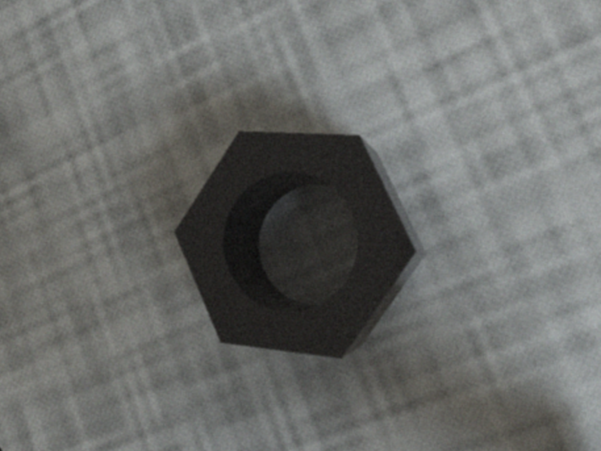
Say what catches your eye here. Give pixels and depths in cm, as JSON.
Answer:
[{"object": "nut", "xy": [238, 222], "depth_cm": 10.8}]

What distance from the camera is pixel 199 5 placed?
125 mm

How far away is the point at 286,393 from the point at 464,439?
3.0 cm

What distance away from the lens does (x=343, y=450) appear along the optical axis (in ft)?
0.37

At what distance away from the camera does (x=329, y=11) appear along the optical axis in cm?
11.8

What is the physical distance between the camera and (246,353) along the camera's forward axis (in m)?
0.12

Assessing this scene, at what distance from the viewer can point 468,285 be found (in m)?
0.11

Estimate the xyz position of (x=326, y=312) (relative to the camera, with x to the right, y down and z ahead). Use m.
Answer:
(0.004, 0.012, 0.098)

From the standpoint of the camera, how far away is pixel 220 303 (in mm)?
102

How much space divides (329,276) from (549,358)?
37 millimetres

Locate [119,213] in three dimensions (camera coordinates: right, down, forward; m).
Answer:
(-0.034, -0.002, 0.127)

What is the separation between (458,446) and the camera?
109mm

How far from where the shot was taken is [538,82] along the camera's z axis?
0.11m

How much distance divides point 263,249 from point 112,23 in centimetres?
5.3
